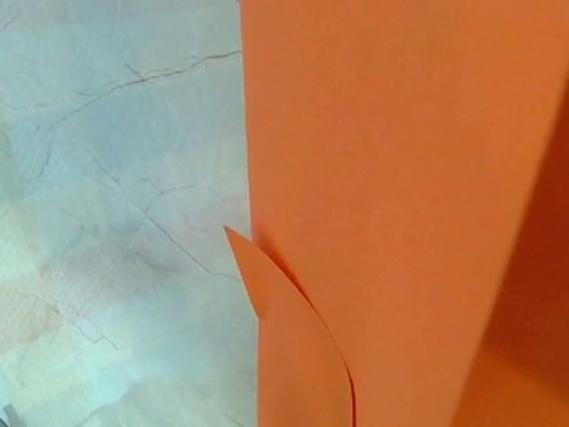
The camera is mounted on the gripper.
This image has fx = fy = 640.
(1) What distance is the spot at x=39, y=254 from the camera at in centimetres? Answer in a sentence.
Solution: The depth of the spot at x=39, y=254 is 26.7 cm.
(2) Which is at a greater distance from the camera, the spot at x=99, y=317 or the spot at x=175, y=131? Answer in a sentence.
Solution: For the spot at x=99, y=317 versus the spot at x=175, y=131, the deeper object is the spot at x=99, y=317.
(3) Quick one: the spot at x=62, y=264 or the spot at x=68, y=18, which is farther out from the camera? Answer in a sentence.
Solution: Comparing the spot at x=62, y=264 and the spot at x=68, y=18, the more distant object is the spot at x=62, y=264.
